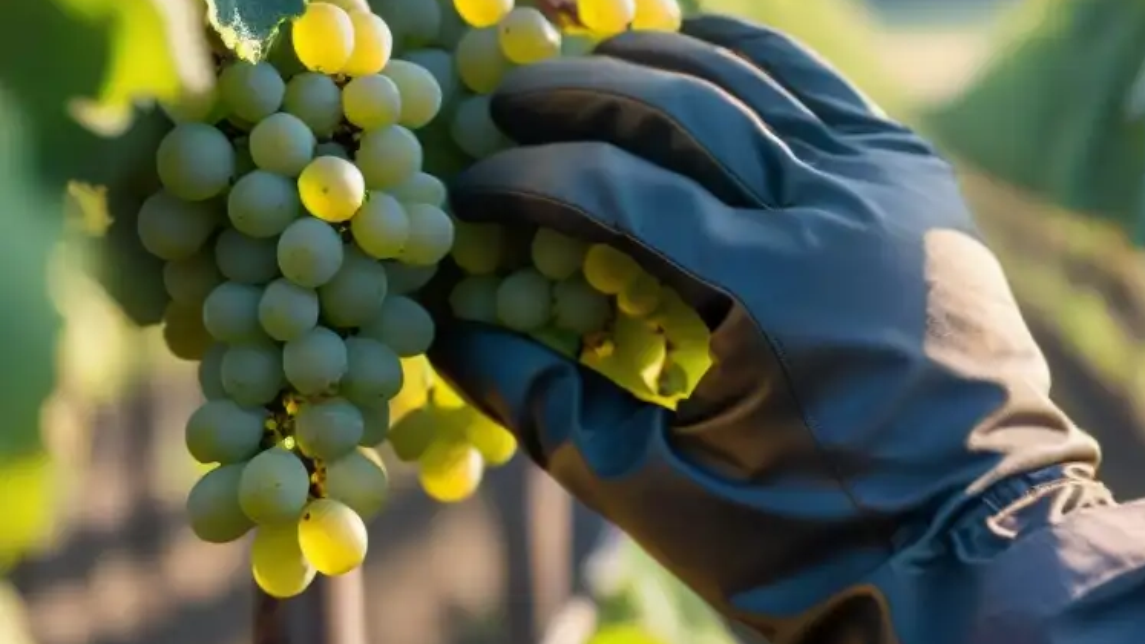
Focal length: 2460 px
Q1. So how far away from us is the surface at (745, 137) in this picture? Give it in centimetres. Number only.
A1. 76.3

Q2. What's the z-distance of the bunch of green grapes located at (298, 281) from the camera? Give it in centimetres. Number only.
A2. 67.1

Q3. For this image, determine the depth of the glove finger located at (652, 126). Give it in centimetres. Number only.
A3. 75.4

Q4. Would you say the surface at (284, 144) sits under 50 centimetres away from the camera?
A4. nope

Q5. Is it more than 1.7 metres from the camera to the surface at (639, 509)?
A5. nope

